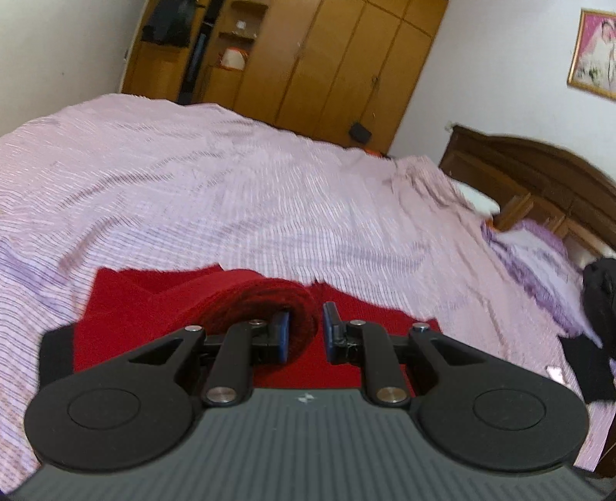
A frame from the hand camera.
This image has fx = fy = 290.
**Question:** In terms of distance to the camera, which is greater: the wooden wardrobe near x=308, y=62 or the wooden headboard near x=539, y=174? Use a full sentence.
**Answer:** Between the wooden wardrobe near x=308, y=62 and the wooden headboard near x=539, y=174, the more distant from the lens is the wooden wardrobe.

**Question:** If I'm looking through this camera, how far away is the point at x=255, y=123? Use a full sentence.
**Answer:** The camera sees the point at x=255, y=123 at a depth of 4.1 ft.

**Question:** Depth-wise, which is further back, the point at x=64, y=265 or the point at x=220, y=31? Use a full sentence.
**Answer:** Between the point at x=220, y=31 and the point at x=64, y=265, the one that lies farther from the camera is the point at x=220, y=31.

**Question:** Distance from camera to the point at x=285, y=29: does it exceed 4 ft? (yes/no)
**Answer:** yes

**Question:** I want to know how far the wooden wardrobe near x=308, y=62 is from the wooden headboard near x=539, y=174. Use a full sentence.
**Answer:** Taking depth into account, the wooden wardrobe near x=308, y=62 and the wooden headboard near x=539, y=174 are 6.6 ft apart.

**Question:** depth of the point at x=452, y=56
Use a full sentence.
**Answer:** The z-distance from the camera to the point at x=452, y=56 is 6.3 ft.

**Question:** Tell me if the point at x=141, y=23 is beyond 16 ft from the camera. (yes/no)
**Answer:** no

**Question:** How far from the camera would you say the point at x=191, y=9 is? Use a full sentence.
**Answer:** The estimated depth of the point at x=191, y=9 from the camera is 6.0 ft.

